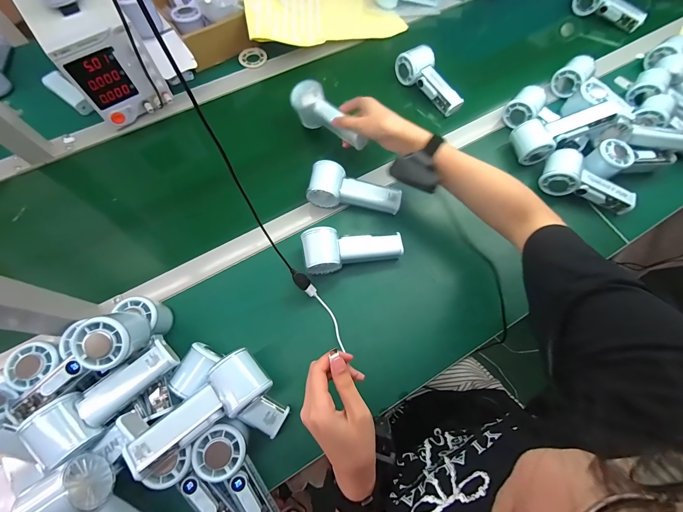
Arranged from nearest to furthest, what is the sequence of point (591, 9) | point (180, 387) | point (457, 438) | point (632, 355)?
point (632, 355) → point (180, 387) → point (457, 438) → point (591, 9)

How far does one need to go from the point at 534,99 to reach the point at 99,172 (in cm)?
88.5

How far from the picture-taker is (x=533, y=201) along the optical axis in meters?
0.399

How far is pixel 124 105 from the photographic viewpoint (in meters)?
0.552

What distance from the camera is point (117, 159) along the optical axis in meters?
0.649

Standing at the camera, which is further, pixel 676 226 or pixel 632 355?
pixel 676 226

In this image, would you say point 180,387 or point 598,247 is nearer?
point 180,387

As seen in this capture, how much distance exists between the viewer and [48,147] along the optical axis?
1.797 ft

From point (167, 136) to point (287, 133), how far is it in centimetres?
29.7

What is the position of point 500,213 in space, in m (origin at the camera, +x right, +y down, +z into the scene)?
(0.211, -0.057, 0.409)

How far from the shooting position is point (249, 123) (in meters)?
0.812

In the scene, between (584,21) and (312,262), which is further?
(584,21)

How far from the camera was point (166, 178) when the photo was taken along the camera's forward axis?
0.743 meters

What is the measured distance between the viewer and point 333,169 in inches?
19.71

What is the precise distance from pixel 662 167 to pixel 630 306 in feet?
1.680

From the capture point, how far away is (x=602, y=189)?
522mm

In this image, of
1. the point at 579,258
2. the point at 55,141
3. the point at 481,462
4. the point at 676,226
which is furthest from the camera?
the point at 676,226

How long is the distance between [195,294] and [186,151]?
40.3cm

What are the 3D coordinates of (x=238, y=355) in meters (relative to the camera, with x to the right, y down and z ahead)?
(-0.124, 0.118, 0.367)

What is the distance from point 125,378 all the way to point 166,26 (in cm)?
62.6

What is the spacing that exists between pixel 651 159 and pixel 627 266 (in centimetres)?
71.1

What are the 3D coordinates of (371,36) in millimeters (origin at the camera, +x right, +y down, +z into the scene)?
(67, -498, 695)

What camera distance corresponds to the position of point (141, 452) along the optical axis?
0.315 m
